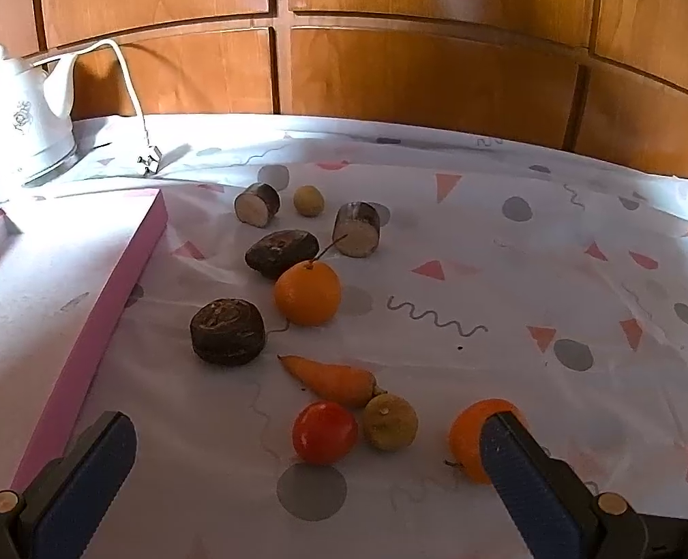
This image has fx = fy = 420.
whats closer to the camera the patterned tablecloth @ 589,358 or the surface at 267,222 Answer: patterned tablecloth @ 589,358
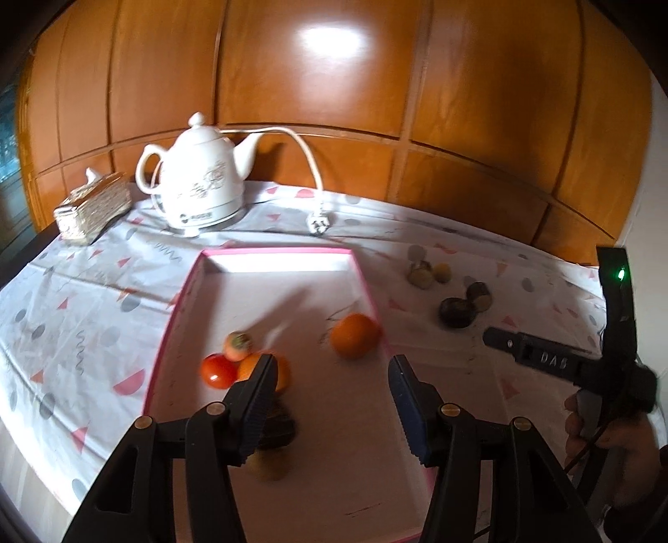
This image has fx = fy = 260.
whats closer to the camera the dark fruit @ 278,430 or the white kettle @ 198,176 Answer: dark fruit
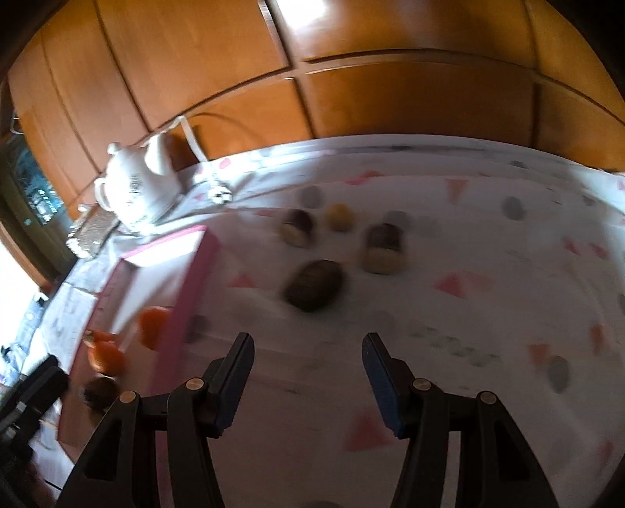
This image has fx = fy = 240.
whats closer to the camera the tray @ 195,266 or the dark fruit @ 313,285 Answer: dark fruit
